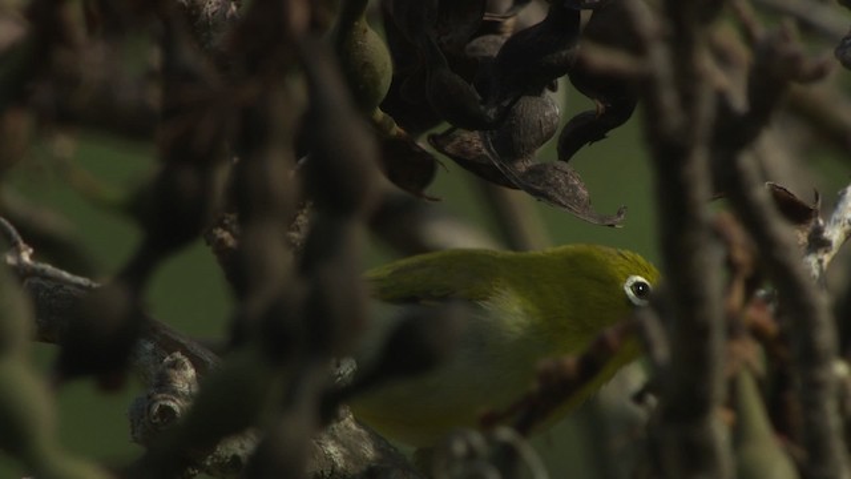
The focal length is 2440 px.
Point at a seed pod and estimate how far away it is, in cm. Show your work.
Position in the image: (525, 127)
Endpoints: (499, 153), (552, 100)
Size in pixels = sqrt((552 - 499)^2 + (153 - 100)^2) = 75 px
True size ≈ 1.8 cm
Depth = focal length * true size / size in pixels = 2440 * 1.8 / 75 = 58.6 cm
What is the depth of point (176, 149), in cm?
39.6
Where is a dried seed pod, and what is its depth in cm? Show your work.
Position in the image: (474, 155)
Endpoints: (430, 135), (519, 186)
Size in pixels = sqrt((519 - 430)^2 + (186 - 135)^2) = 103 px
True size ≈ 2.6 cm
Depth = focal length * true size / size in pixels = 2440 * 2.6 / 103 = 61.6 cm
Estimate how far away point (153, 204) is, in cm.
39.6
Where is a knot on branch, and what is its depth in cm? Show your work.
Position in the image: (164, 398)
Endpoints: (136, 441), (189, 361)
Size in pixels = sqrt((189 - 136)^2 + (441 - 361)^2) = 96 px
True size ≈ 2.3 cm
Depth = focal length * true size / size in pixels = 2440 * 2.3 / 96 = 58.5 cm
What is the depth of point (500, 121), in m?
0.572
